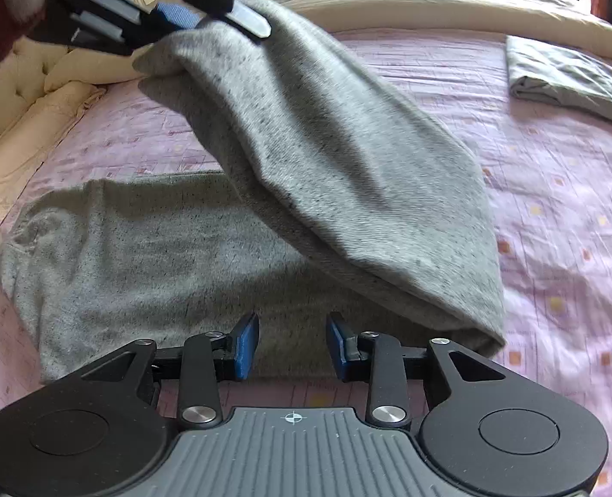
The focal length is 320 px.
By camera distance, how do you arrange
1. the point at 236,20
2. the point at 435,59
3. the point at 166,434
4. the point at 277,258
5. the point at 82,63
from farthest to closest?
the point at 82,63 → the point at 435,59 → the point at 277,258 → the point at 236,20 → the point at 166,434

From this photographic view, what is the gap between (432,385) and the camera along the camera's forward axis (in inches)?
3.02

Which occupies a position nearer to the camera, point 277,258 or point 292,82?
point 292,82

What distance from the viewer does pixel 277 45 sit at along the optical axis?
16.3 cm

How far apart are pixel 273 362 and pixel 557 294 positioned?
0.205 meters

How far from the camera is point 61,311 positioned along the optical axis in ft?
0.800

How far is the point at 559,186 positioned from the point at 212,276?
32.5 cm

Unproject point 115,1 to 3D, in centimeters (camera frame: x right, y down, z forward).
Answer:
(-10.1, -13.3, 11.1)

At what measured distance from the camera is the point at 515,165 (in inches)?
10.15

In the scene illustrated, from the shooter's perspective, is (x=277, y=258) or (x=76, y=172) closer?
(x=277, y=258)

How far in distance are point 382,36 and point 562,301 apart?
574mm

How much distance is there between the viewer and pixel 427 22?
0.510 meters

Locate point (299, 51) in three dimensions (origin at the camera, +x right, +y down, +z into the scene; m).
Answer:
(-0.003, -0.116, 0.164)

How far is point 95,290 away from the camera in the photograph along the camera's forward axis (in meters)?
0.263

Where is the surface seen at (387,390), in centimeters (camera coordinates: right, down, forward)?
(1.9, 3.2, 6.6)

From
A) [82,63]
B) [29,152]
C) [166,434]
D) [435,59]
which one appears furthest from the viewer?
[82,63]

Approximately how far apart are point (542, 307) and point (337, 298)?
0.487ft

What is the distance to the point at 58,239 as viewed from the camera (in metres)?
0.318

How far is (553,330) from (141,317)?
0.311 meters

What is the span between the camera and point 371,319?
0.178 metres

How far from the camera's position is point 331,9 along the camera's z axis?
1.789ft

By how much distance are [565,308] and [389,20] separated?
0.629m

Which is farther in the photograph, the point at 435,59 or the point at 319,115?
the point at 435,59
